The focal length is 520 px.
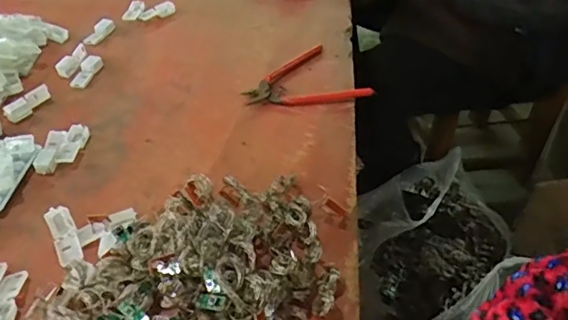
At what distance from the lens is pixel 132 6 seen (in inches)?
29.77

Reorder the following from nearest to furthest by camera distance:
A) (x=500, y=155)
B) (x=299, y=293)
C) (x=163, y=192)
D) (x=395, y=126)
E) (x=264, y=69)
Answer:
1. (x=299, y=293)
2. (x=163, y=192)
3. (x=264, y=69)
4. (x=395, y=126)
5. (x=500, y=155)

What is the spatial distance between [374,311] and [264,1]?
47.7 centimetres

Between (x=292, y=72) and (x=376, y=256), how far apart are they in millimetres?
388

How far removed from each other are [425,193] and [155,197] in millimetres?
590

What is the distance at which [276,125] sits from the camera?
0.564m

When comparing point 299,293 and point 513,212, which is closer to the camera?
point 299,293

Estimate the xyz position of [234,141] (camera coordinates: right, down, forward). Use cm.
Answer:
(-5.3, -1.9, 55.2)

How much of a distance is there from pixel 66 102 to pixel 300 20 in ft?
1.105

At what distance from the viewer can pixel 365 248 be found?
849mm

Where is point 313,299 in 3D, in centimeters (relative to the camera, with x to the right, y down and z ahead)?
(2.3, 10.8, 40.4)

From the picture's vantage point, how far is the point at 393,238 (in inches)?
35.53

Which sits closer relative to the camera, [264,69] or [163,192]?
[163,192]

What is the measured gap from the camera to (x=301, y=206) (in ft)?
1.531

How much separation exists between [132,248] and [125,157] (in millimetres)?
166

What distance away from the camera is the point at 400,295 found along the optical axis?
856 millimetres

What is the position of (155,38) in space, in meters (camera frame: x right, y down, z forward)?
(-0.177, -0.168, 0.718)

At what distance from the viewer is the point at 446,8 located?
86.0cm

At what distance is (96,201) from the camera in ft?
1.623

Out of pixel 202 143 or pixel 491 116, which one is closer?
pixel 202 143

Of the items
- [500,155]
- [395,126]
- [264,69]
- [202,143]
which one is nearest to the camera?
[202,143]

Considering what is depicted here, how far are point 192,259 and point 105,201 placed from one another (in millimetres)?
161

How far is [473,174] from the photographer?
1.266 meters
